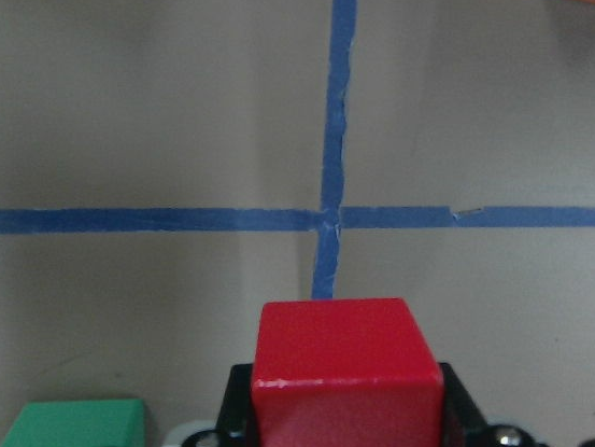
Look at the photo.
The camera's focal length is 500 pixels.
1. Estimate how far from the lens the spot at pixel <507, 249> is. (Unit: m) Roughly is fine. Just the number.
0.23
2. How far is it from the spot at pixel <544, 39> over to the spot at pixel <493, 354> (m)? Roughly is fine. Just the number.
0.15
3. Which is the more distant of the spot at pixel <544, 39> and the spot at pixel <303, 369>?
spot at pixel <544, 39>
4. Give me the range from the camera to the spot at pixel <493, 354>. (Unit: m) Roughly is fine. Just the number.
0.25
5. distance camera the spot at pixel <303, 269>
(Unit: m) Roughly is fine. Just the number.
0.22
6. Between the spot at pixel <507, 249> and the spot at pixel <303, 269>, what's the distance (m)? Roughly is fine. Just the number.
0.10
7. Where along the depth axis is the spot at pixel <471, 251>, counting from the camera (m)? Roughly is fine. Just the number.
0.23
